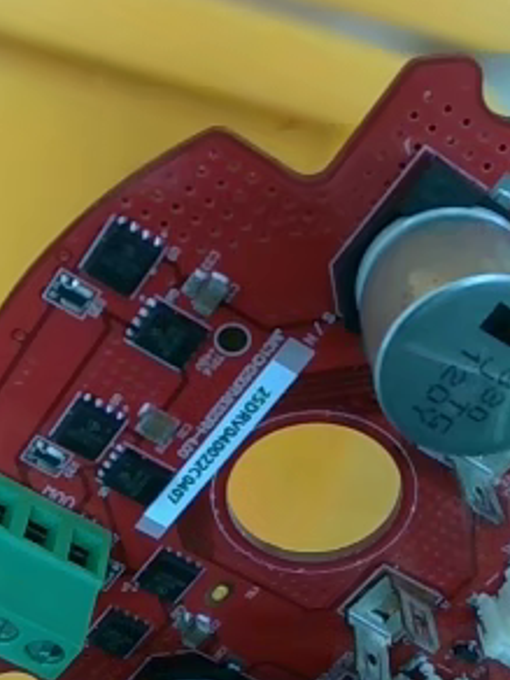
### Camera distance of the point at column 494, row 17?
About 16.0 cm

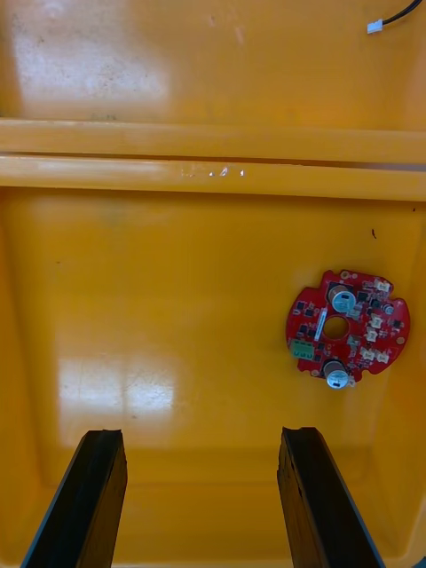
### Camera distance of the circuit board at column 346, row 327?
About 27.2 cm

